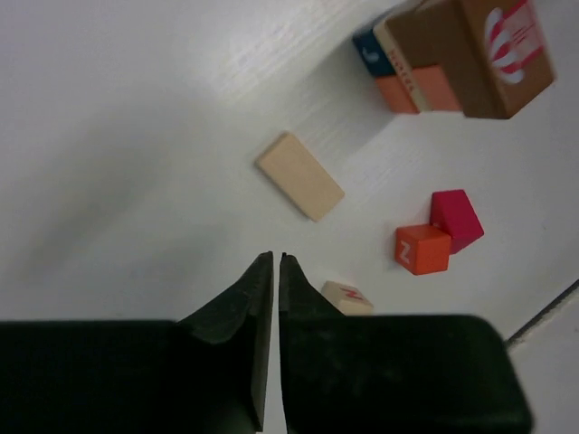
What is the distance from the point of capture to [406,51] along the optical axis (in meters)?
0.192

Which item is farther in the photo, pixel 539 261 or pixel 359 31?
pixel 539 261

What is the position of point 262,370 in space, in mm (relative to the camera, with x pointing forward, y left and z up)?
(106, 9, -46)

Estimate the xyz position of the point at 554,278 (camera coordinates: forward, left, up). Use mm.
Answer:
(350, -261, -61)

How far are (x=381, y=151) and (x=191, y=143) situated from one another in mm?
135

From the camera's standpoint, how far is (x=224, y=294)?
0.325 ft

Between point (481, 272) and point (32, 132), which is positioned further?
point (481, 272)

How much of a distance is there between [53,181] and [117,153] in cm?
4.1

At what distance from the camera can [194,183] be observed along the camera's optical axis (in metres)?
0.233

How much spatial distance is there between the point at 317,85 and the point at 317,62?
0.014m

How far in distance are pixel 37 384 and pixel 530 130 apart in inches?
13.85

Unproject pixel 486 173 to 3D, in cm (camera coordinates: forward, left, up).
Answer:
(29.2, -16.1, 3.7)

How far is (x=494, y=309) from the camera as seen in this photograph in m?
0.341

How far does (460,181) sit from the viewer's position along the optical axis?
288mm

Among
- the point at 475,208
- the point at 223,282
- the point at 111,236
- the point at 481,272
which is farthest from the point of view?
the point at 481,272

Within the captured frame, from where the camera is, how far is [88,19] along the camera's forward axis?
19.3 centimetres

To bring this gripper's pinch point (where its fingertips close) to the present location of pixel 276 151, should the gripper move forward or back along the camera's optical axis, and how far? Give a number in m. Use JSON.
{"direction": "forward", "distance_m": 0.079}

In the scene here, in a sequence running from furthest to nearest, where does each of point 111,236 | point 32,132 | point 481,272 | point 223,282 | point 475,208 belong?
1. point 481,272
2. point 475,208
3. point 223,282
4. point 111,236
5. point 32,132

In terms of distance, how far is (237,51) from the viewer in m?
0.217

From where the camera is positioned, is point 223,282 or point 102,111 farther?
point 223,282

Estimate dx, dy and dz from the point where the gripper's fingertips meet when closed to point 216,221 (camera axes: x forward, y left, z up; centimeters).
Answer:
(9.5, 4.6, 1.5)

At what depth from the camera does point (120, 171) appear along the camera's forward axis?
0.720ft

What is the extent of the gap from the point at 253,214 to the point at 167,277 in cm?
7.4

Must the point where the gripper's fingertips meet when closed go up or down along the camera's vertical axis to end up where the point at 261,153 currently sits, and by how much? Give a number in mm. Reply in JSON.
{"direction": "up", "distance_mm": 62}

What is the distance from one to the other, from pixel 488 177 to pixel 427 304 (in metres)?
0.121

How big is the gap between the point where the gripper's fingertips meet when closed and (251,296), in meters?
0.053

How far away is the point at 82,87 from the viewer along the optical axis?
0.661ft
